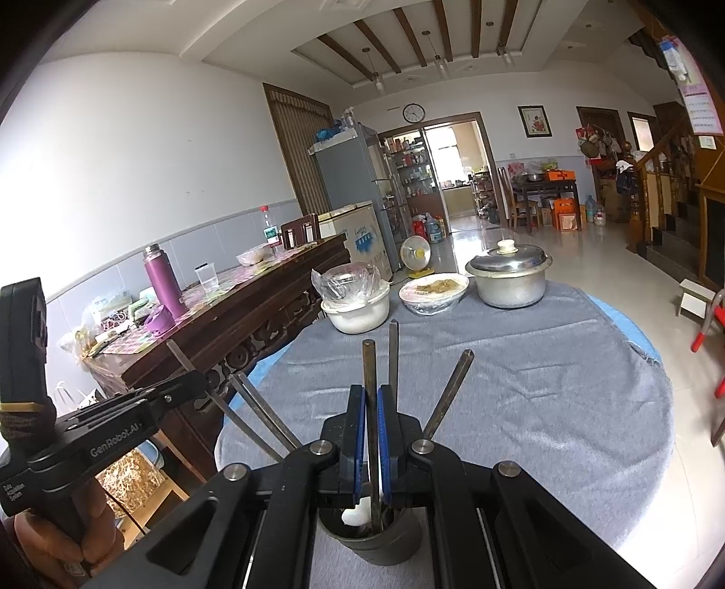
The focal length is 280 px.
Operator: Let me know the depth of the spot at pixel 425,232.
(A) 427.5 centimeters
(B) 692.7 centimeters
Robot: A
Operator: Estimate the camera's range to the round table @ 543,399.
(A) 56.6 centimeters
(B) 19.8 centimeters
(C) 11.7 centimeters
(D) 33.5 centimeters
Robot: D
Operator: Which one is farther, camera-wise: the dark round holder cup @ 380,543 or the spot at pixel 517,398?
(A) the dark round holder cup @ 380,543
(B) the spot at pixel 517,398
Robot: B
Operator: The dark round holder cup @ 380,543 is how far from the round table @ 543,399?
(A) 30.4 centimeters
(B) 19.9 centimeters
Robot: A
Operator: how far away is the spot at pixel 224,395 from the spot at pixel 425,232
(A) 258.0 centimeters
(B) 422.0 centimeters
Robot: B
Operator: Tell me the distance between the camera and the spot at pixel 205,142.
(A) 276.7 centimeters
(B) 508.1 centimeters
(C) 82.0 centimeters
(D) 150.7 centimeters
Robot: D
Operator: In this picture, how far from the camera is the spot at pixel 182,302?
(A) 29.1 centimeters
(B) 59.9 centimeters
(C) 14.1 centimeters
(D) 123.3 centimeters
Robot: B
